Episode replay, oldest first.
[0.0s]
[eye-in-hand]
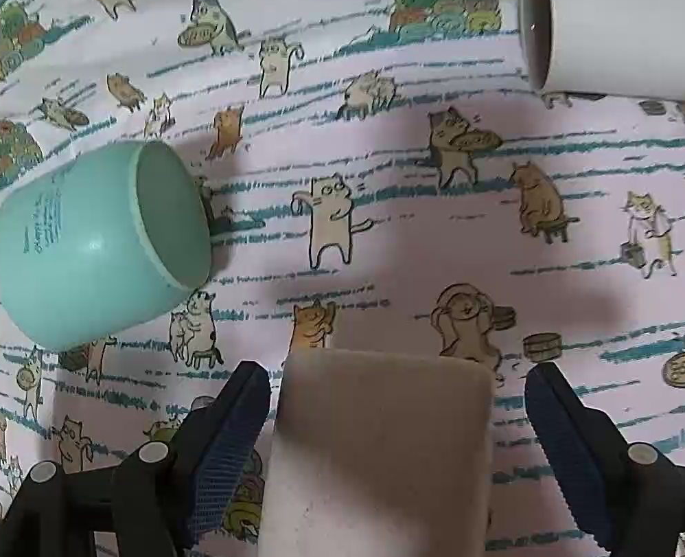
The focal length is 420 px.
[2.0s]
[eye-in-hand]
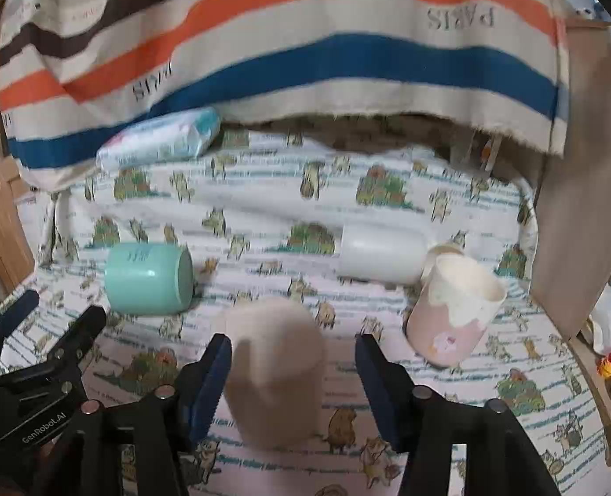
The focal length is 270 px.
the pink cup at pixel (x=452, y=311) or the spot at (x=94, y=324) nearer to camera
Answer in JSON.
{"result": "spot at (x=94, y=324)"}
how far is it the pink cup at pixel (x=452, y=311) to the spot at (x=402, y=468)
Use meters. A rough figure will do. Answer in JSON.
{"result_m": 0.14}
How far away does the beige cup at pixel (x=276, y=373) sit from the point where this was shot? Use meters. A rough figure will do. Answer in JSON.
{"result_m": 0.13}
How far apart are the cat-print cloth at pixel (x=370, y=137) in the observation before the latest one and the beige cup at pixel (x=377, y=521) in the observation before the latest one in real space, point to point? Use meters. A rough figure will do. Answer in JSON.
{"result_m": 0.19}
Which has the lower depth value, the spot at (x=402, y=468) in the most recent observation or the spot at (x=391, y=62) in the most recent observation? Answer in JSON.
{"result": "spot at (x=402, y=468) in the most recent observation"}
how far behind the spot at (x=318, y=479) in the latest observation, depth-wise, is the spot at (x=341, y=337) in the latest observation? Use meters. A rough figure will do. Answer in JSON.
{"result_m": 0.13}
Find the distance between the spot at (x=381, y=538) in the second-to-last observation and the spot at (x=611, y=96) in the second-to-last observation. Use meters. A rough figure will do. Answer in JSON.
{"result_m": 0.24}
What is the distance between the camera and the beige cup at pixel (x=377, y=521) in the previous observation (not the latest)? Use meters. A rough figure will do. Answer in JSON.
{"result_m": 0.09}
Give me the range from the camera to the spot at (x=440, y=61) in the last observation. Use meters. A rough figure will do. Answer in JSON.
{"result_m": 0.29}
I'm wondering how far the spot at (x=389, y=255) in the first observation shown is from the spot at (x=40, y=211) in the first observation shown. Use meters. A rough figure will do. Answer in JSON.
{"result_m": 0.16}
